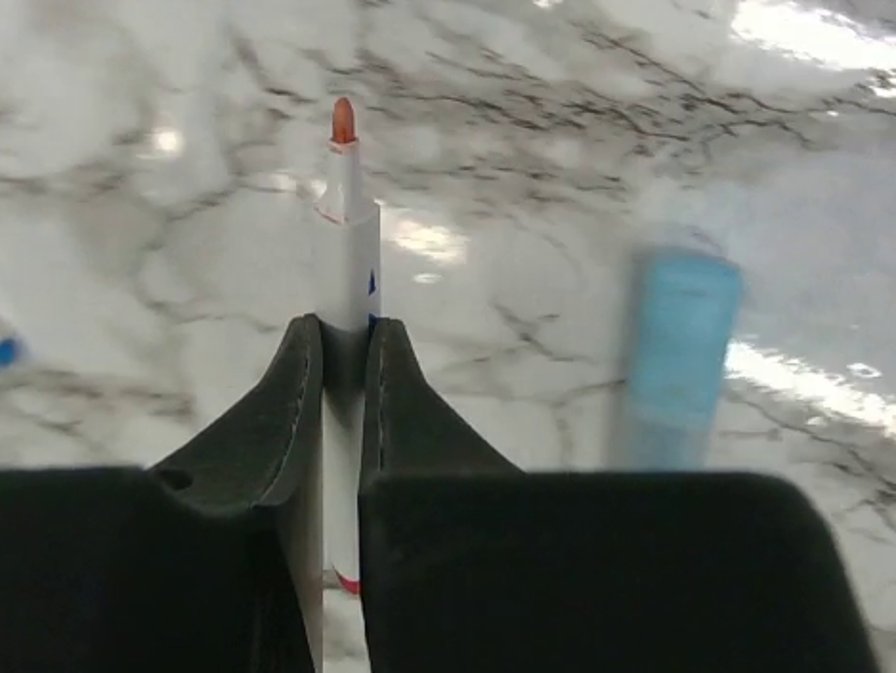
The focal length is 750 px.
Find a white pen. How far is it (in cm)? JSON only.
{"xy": [348, 215], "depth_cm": 11.0}
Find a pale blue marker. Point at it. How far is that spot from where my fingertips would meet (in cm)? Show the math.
Where the fingertips would meet: at (354, 337), depth ≈ 14.9 cm
Pale blue marker: at (688, 289), depth ≈ 19.2 cm
Ahead = object depth − fingertip depth = 19.2 − 14.9 = 4.3 cm
Right of the fingertips ≈ 8.4 cm
Down from the fingertips ≈ -0.6 cm
Total distance = √(ahead² + right² + down²) = √(4.3² + 8.4² + (-0.6)²) = 9.5 cm
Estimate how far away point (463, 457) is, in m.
0.080
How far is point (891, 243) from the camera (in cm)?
19.2
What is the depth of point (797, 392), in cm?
20.7
